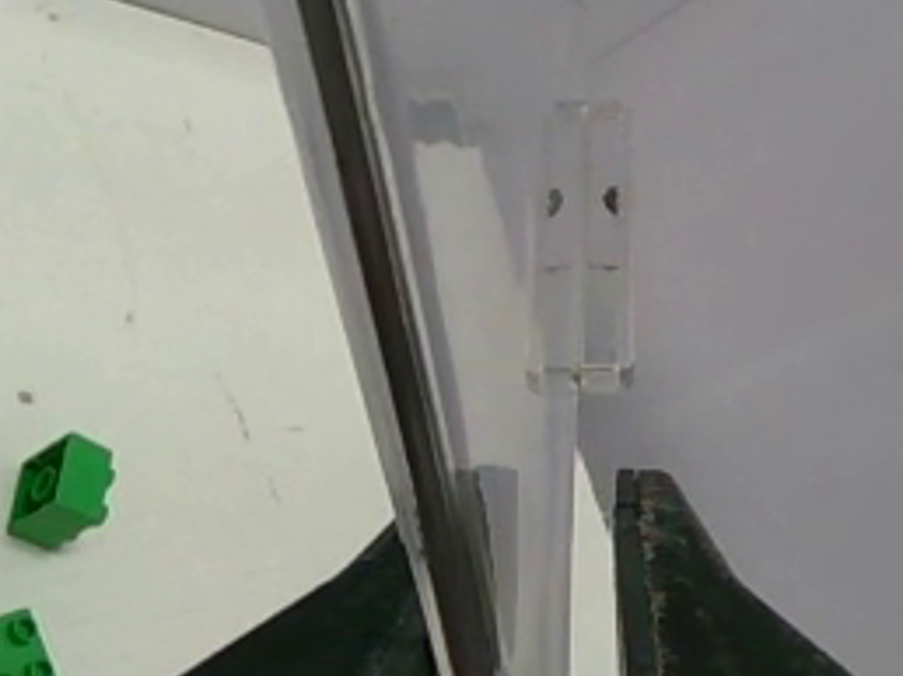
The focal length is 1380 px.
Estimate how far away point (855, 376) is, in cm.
83.6
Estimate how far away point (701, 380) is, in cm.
89.1
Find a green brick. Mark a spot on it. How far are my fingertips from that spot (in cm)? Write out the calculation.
Where the fingertips would meet: at (554, 497), depth ≈ 14.9 cm
Green brick: at (57, 485), depth ≈ 50.3 cm
Ahead = object depth - fingertip depth = 50.3 - 14.9 = 35.4 cm
Right of the fingertips ≈ -19.5 cm
Down from the fingertips ≈ 3.6 cm
Straight-line distance = √(ahead² + right² + down²) = √(35.4² + (-19.5)² + 3.6²) = 40.6 cm
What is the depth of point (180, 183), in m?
0.667
